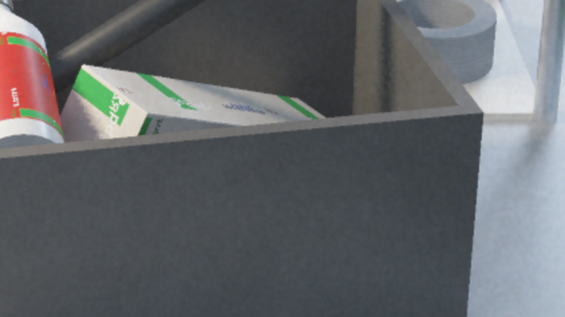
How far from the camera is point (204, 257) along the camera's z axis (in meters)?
1.06

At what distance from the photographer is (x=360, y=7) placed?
1.27 metres

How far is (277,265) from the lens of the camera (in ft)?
3.54

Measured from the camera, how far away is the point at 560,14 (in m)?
1.37

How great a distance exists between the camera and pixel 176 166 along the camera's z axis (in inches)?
40.37

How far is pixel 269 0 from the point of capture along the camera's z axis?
49.70 inches

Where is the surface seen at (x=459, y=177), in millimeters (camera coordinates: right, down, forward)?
(116, 12, 1081)

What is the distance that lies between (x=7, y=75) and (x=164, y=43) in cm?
21.9

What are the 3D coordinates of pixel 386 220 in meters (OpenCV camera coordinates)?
(0.068, 0.040, 1.083)

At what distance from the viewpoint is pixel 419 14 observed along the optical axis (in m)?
1.54

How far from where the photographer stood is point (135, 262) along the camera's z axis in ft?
3.45

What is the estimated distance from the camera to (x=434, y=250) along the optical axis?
3.621 ft

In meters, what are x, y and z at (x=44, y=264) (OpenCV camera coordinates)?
(-0.151, 0.067, 1.036)
